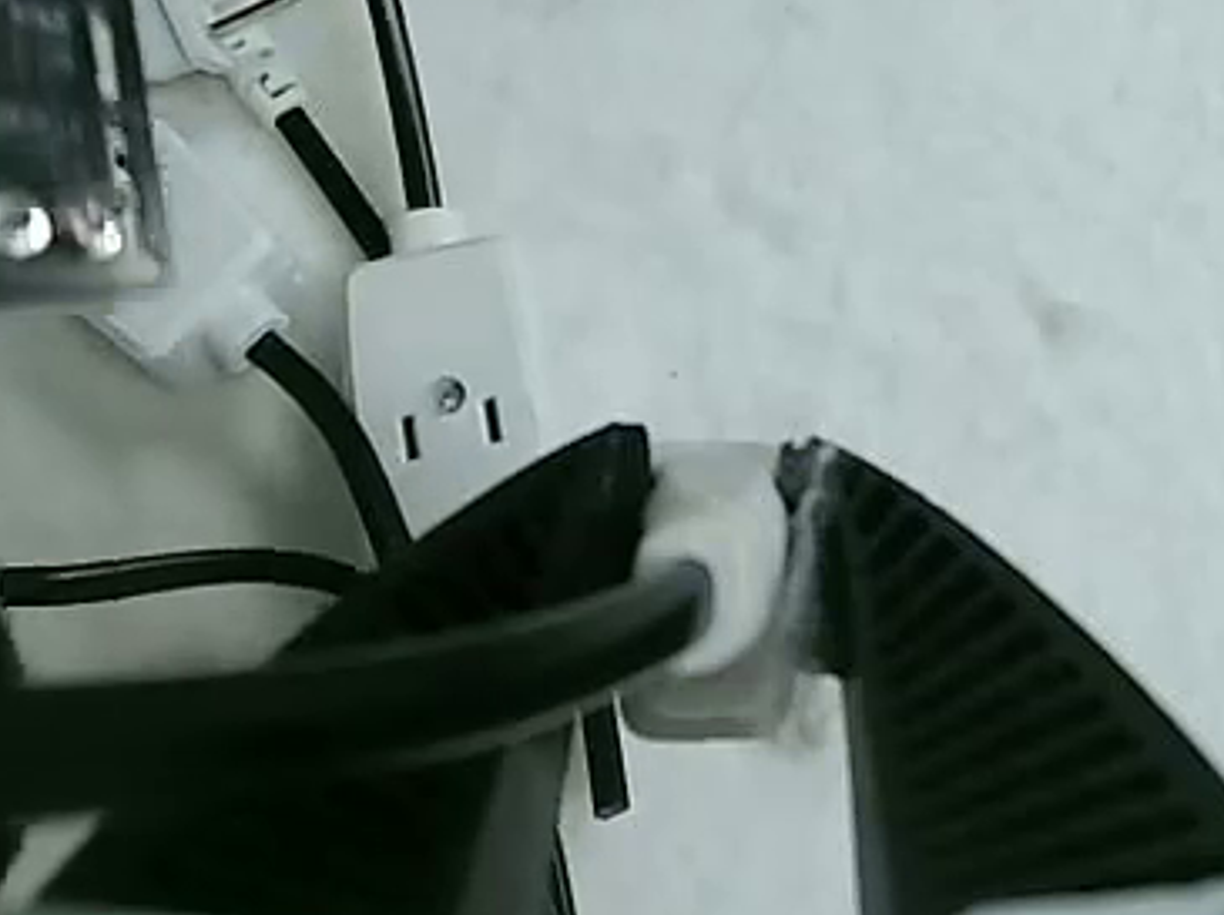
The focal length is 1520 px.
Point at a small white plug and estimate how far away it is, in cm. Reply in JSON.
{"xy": [189, 330], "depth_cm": 23.6}
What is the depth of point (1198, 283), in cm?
25.0
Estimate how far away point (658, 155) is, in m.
0.26
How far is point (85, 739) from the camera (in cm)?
7.7
